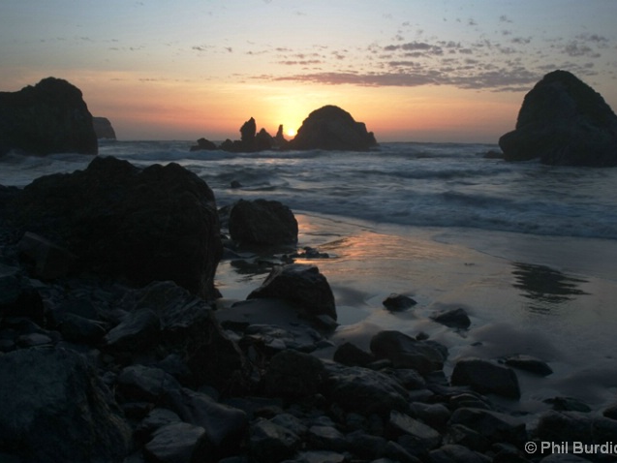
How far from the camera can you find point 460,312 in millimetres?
4989

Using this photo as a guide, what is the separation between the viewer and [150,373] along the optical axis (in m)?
2.76

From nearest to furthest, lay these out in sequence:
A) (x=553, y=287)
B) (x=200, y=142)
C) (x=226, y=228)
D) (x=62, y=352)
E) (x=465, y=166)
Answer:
1. (x=62, y=352)
2. (x=553, y=287)
3. (x=226, y=228)
4. (x=465, y=166)
5. (x=200, y=142)

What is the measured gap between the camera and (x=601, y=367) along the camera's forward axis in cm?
401

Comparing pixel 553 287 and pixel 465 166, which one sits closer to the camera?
pixel 553 287

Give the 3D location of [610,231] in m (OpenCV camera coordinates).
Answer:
(5.91, -0.01, 10.69)

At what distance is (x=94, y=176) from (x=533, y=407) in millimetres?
4635

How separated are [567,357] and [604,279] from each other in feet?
10.5

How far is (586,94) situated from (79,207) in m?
55.2

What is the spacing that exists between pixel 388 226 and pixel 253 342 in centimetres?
801

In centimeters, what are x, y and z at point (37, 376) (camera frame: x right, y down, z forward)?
(-102, 54, 200)

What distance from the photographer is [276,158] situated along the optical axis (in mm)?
47664

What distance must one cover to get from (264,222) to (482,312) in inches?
172

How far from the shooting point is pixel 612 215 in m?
12.1

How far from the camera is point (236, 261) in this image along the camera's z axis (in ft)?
24.5

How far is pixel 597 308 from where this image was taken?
553cm

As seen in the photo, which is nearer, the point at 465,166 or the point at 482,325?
the point at 482,325

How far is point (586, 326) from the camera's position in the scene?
4.93m

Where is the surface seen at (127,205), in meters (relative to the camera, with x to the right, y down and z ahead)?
(-1.76, -0.25, 5.20)

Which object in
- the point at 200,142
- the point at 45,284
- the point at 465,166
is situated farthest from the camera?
the point at 200,142

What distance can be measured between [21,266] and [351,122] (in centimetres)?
7381

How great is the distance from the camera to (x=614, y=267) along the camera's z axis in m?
7.63

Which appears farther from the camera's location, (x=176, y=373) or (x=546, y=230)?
(x=546, y=230)
